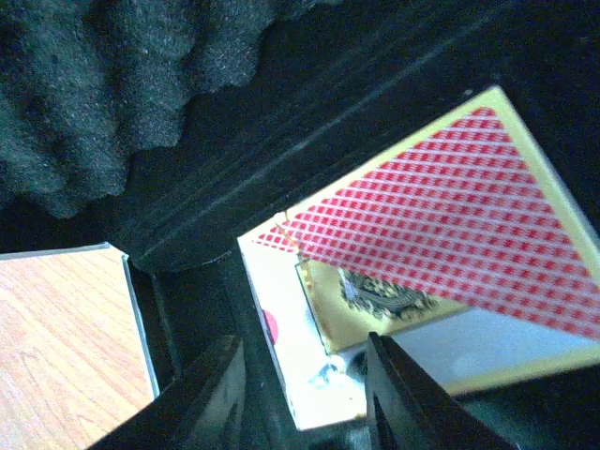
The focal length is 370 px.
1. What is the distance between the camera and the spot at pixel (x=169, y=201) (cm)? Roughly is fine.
12 centimetres
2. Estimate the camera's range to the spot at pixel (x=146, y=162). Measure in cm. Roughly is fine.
12 centimetres
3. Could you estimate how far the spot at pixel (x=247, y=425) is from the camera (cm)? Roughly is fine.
13 centimetres
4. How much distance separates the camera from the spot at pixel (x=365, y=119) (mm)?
96 millimetres
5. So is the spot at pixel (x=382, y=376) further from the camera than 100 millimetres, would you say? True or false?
false
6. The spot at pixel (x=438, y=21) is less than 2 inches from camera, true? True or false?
false
